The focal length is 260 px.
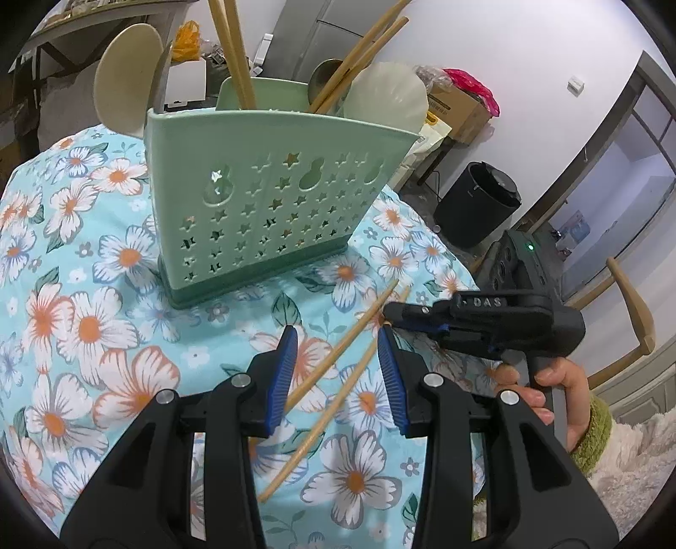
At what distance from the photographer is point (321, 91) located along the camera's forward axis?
153 millimetres

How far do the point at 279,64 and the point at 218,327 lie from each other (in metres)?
2.05

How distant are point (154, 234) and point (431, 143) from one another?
136.4 cm

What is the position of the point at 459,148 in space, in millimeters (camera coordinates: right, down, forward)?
(808, -815, 1484)

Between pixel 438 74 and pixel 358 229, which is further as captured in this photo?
pixel 438 74

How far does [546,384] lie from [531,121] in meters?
1.67

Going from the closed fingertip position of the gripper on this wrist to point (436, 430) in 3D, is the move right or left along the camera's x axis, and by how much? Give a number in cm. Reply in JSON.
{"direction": "right", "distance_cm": 2.5}

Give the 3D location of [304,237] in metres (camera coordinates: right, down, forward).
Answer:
(-0.028, -0.025, 0.206)

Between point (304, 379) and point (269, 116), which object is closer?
point (269, 116)

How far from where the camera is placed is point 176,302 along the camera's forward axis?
0.16 m

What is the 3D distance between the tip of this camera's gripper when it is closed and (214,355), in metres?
0.08

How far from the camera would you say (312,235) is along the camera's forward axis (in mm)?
211

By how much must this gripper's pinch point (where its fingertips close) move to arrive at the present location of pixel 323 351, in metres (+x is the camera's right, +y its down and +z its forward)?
(-0.012, 0.028, 0.058)

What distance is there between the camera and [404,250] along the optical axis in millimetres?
302

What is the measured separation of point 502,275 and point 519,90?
1.65m

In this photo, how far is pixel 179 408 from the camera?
6.1 cm

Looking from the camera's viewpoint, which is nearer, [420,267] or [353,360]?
[353,360]

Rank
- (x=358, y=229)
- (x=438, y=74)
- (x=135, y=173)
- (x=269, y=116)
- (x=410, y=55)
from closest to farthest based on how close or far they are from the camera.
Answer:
(x=269, y=116) → (x=135, y=173) → (x=358, y=229) → (x=438, y=74) → (x=410, y=55)

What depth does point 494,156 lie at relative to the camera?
4.397 ft

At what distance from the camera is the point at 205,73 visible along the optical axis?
1116 millimetres

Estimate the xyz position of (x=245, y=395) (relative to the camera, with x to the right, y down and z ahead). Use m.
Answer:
(-0.029, 0.039, 0.070)

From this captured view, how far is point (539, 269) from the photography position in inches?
7.07

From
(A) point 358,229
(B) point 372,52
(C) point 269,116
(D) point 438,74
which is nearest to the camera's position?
(C) point 269,116

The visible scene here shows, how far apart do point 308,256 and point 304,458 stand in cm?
16.6

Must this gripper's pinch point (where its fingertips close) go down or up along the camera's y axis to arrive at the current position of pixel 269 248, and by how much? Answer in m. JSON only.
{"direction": "up", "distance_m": 0.050}

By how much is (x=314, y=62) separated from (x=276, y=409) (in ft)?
6.46

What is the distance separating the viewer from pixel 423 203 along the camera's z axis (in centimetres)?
155.0
